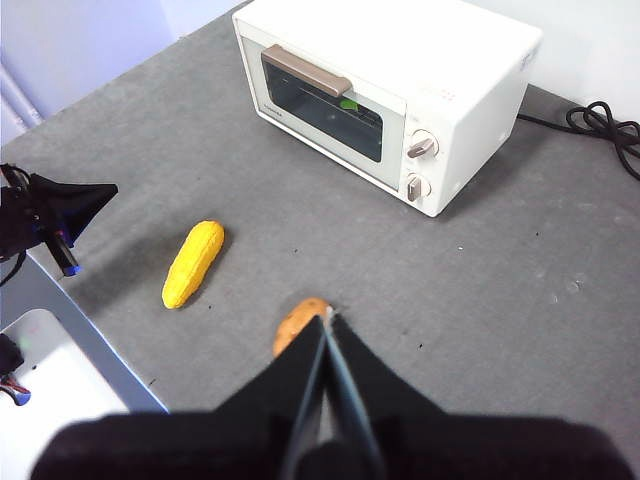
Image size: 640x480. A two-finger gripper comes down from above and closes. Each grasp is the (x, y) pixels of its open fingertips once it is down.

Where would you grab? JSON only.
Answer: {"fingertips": [[163, 269], [220, 281]]}

